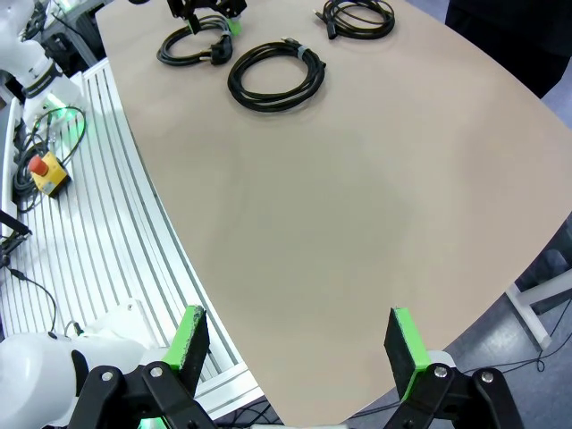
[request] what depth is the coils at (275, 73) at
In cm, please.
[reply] 47.5
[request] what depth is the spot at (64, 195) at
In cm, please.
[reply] 63.5
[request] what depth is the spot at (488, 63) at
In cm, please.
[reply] 44.0
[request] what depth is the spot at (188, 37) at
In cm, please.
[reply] 56.3
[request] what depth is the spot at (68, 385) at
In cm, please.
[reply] 26.1
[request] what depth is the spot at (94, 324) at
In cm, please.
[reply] 48.6
